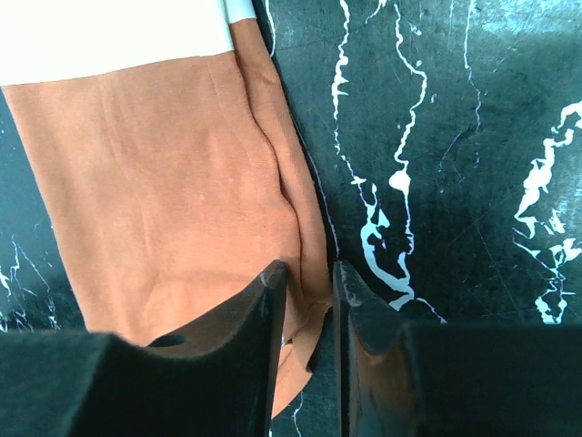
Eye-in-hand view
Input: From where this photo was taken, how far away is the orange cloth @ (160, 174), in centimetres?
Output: 17.5 centimetres.
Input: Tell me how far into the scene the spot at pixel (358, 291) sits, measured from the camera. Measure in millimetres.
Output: 106 millimetres.
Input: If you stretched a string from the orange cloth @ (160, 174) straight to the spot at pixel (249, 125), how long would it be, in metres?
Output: 0.053 metres.
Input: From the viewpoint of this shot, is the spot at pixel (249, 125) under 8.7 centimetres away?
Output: No.
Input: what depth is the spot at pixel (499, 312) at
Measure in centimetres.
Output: 12.4 centimetres.
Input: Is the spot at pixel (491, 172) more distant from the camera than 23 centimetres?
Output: No.
